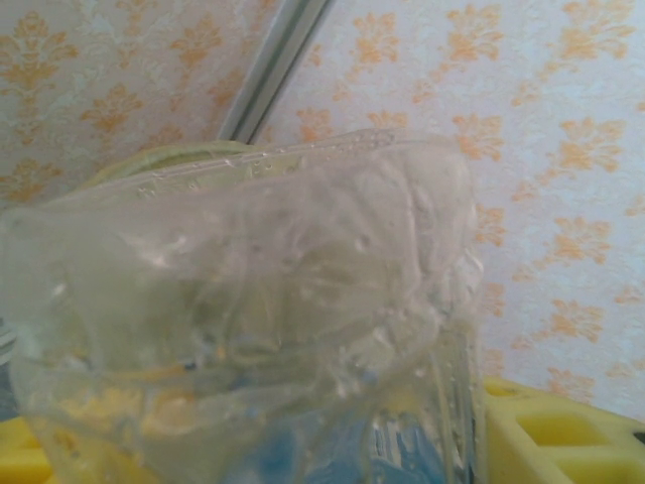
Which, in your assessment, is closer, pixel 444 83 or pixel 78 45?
pixel 78 45

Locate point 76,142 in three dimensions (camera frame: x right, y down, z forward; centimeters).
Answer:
(-20.6, -8.6, 33.6)

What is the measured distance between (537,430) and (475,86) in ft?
1.219

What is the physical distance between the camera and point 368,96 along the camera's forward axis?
433 millimetres

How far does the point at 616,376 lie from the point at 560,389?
0.200 ft

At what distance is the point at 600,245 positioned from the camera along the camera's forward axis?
0.378m

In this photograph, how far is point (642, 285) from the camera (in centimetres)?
37.4

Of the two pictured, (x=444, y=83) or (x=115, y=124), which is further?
(x=444, y=83)

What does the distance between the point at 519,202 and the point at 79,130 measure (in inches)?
16.24

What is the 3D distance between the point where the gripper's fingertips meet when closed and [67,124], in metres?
0.323

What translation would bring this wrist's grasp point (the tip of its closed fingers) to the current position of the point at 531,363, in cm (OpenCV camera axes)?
(25.5, 11.0, 37.7)

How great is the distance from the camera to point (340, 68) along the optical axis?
43.5 centimetres

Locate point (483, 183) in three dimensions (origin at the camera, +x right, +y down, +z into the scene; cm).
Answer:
(17.2, -6.2, 41.1)

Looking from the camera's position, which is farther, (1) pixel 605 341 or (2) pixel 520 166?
(1) pixel 605 341

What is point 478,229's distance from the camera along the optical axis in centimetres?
43.3

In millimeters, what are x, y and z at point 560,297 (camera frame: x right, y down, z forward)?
(260, 59, 420)

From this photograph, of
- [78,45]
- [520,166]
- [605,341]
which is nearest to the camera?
[78,45]

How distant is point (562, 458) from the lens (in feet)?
0.186

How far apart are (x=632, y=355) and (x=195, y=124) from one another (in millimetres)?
533

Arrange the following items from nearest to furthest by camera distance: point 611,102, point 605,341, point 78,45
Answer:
point 78,45 < point 611,102 < point 605,341

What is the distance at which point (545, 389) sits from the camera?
1.557ft

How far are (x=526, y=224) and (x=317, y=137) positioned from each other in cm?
25.5

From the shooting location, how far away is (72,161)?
0.349 meters

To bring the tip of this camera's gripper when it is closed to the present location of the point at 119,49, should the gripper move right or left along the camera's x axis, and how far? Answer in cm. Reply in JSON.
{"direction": "left", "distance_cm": 14.9}

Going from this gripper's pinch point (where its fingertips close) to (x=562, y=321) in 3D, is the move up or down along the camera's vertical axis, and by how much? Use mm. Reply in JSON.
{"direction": "down", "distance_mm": 51}

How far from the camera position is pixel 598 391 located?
1.450 ft

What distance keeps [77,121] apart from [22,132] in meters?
0.041
